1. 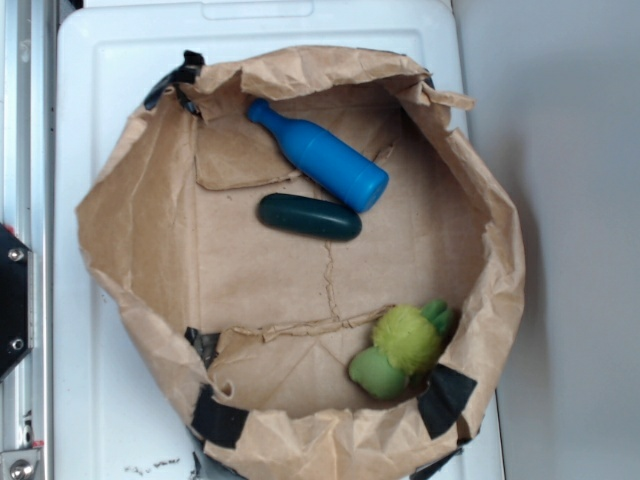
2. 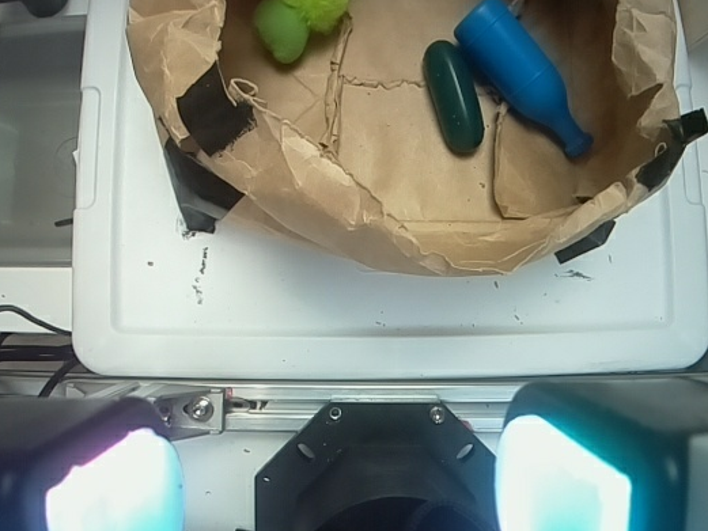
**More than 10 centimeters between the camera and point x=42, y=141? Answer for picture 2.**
Yes

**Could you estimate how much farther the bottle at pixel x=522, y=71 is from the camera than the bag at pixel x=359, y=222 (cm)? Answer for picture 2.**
10.2 centimeters

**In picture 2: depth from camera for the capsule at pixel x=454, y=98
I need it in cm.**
27.9 centimeters

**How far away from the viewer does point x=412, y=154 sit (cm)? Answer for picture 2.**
29.3 centimeters

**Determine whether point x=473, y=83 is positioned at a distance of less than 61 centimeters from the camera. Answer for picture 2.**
Yes

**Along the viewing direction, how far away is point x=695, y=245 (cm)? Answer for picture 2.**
29.4 centimeters

